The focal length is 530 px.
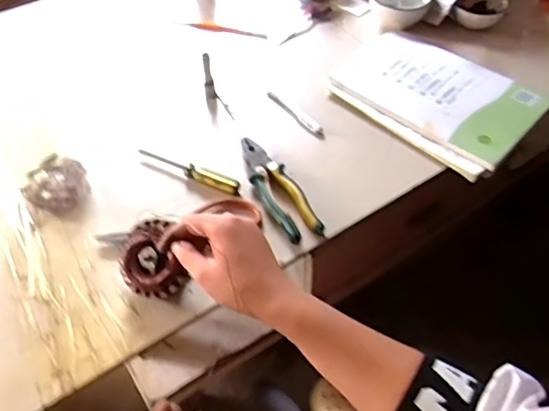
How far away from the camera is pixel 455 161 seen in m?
0.740

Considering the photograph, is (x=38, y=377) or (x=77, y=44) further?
(x=77, y=44)

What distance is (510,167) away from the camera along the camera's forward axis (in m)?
1.211

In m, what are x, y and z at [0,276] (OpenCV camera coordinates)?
(-0.332, 0.086, 0.645)

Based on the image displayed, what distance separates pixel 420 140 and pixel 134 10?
2.091 feet

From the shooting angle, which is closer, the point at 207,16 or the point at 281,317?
the point at 281,317

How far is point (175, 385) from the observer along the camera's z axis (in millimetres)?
904

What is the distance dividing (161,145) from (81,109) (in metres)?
0.156

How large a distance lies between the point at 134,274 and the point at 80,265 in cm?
9.3

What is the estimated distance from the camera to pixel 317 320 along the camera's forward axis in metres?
0.428

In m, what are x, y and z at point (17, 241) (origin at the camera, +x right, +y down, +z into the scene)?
(-0.325, 0.045, 0.674)

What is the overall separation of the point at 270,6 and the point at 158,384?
2.396 ft

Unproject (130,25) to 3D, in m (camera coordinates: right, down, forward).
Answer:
(-0.281, -0.352, 1.027)

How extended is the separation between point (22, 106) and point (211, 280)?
593 millimetres

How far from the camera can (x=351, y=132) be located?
788 millimetres

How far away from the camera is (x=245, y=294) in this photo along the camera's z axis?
0.437 metres

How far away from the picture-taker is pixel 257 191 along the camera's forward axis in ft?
2.318

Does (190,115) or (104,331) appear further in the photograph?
(190,115)

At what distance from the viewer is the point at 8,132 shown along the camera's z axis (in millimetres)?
804

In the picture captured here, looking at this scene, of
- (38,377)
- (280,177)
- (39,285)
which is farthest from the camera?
(280,177)

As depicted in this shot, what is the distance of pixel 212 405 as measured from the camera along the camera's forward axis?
958 millimetres

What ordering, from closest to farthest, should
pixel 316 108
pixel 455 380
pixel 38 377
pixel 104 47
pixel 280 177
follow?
pixel 455 380 → pixel 38 377 → pixel 280 177 → pixel 316 108 → pixel 104 47

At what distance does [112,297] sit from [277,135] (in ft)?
1.112
